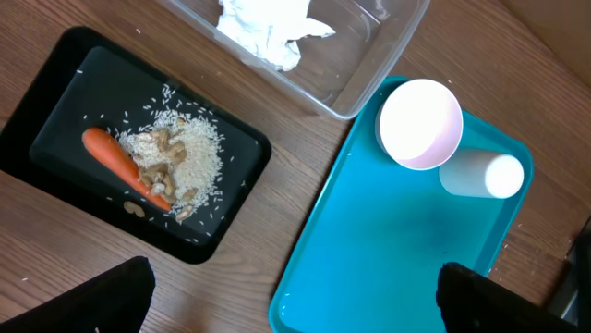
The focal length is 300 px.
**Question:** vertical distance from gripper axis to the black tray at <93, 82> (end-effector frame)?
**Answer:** Up: 0.4 centimetres.

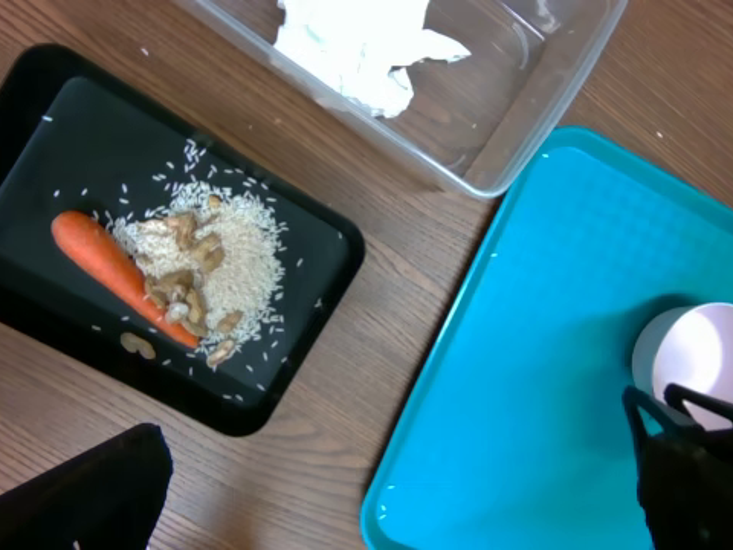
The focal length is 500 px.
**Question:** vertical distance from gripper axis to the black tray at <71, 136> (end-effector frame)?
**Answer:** Up: 0.4 centimetres.

